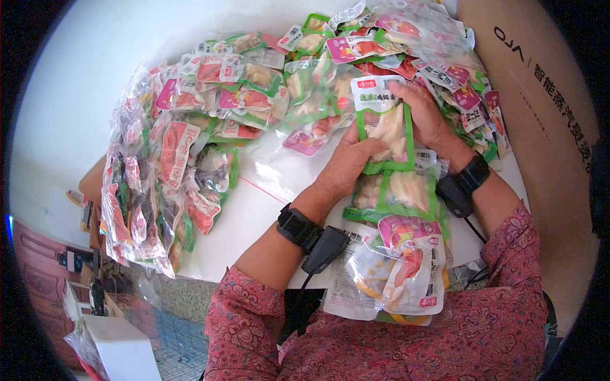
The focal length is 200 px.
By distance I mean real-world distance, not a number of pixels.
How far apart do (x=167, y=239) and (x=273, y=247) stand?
23.2 centimetres

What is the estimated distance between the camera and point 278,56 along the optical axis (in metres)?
0.400

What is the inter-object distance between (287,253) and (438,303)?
0.204 m

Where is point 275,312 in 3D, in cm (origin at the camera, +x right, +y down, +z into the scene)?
(-4.5, 17.0, 23.2)

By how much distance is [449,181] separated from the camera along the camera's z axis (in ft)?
0.765

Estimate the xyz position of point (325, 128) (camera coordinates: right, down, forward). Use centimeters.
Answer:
(3.2, -10.9, 33.2)

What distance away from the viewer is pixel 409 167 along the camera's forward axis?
254 millimetres

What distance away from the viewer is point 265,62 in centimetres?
39.0

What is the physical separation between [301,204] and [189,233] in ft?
0.772

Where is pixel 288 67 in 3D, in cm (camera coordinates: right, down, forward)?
(-4.5, -29.3, 39.9)

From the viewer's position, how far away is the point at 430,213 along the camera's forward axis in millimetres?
201

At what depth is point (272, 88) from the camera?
0.349m

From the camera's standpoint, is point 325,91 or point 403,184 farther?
point 325,91

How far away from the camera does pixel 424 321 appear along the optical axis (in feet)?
0.581

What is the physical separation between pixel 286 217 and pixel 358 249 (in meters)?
0.100

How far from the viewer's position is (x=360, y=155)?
0.760ft

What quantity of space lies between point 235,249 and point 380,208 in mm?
262

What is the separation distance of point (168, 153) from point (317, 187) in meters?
0.312

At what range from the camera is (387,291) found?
0.190 metres

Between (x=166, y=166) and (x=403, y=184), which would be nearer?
(x=403, y=184)

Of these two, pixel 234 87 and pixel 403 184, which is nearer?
pixel 403 184
